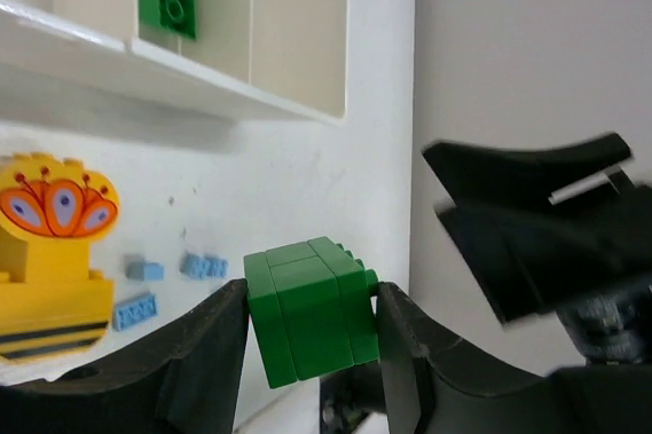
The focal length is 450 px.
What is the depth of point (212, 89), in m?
0.24
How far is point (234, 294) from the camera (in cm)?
12.7
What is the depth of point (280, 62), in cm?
36.3
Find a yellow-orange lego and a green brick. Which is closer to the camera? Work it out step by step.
Yellow-orange lego: at (38, 302), depth ≈ 20.9 cm
Green brick: at (267, 315), depth ≈ 14.0 cm
Depths: 14.0 < 20.9
Answer: green brick
